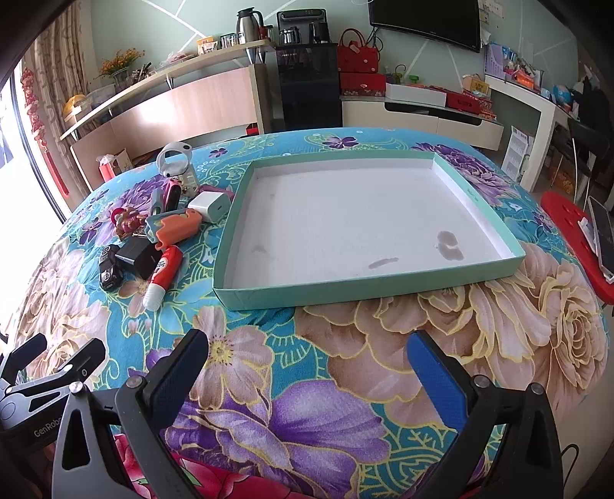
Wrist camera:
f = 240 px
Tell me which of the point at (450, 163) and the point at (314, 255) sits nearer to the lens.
The point at (314, 255)
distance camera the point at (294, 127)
Around 47.8 inches
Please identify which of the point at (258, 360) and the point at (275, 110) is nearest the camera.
The point at (258, 360)
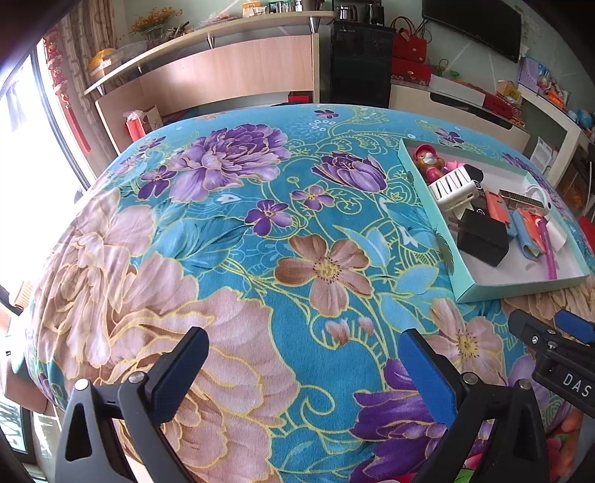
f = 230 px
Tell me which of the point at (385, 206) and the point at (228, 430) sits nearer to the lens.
The point at (228, 430)
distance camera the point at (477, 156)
Around 10.1 inches
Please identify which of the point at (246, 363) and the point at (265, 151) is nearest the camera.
The point at (246, 363)
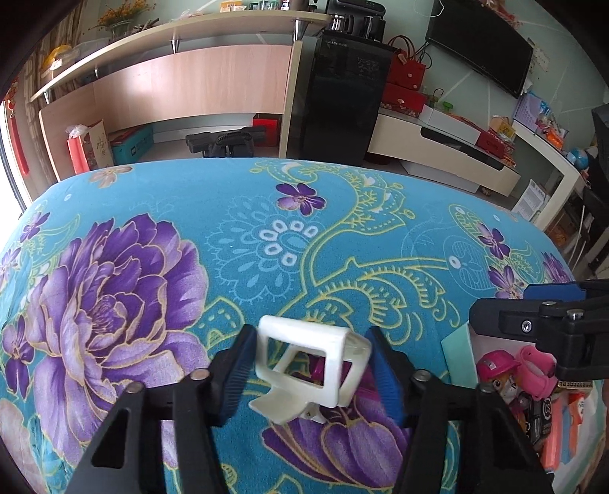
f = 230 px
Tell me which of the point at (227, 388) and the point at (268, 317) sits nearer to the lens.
The point at (227, 388)
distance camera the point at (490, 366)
Around 4.1 inches
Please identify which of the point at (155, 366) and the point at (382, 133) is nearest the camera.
The point at (155, 366)
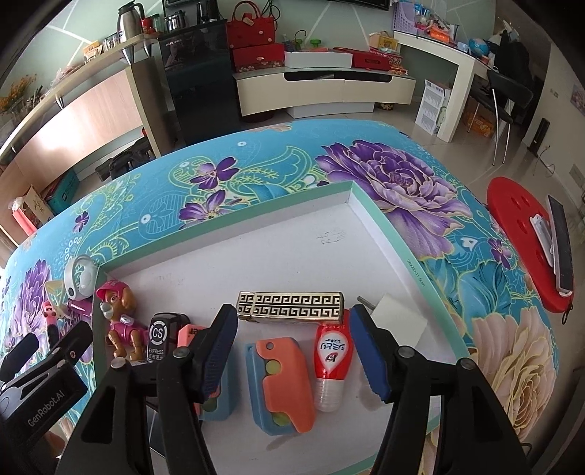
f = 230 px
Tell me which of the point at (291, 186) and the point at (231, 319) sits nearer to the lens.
The point at (231, 319)
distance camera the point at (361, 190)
Around 8.3 inches
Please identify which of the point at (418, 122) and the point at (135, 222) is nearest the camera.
The point at (135, 222)
